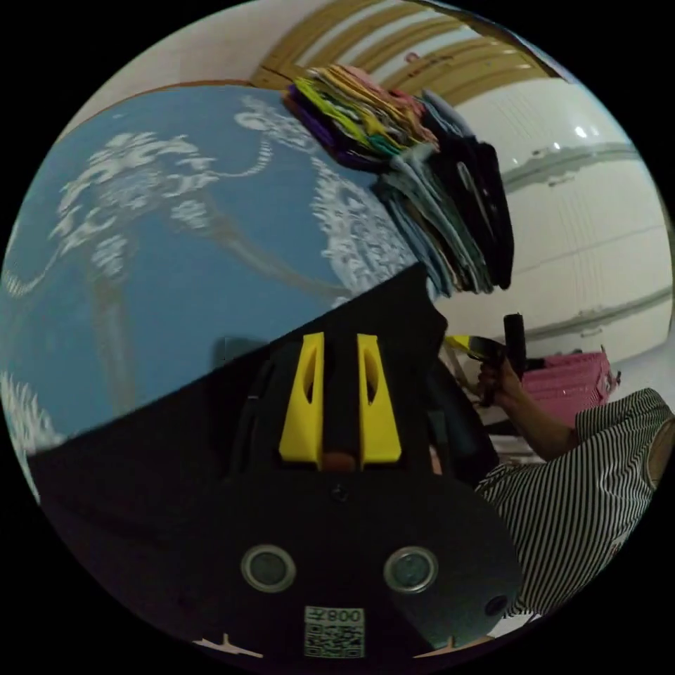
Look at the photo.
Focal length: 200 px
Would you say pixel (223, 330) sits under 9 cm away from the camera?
no

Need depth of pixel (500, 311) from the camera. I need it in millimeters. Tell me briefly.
Pixel (500, 311) appears at a camera distance of 1371 mm.

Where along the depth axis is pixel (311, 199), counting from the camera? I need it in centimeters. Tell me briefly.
The camera is separated from pixel (311, 199) by 32.0 cm.

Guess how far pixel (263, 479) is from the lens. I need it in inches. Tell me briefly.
Pixel (263, 479) sits 1.9 in from the camera.

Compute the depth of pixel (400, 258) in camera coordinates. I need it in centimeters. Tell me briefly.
In this image, the depth of pixel (400, 258) is roughly 46.8 cm.

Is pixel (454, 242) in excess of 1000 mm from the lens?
no

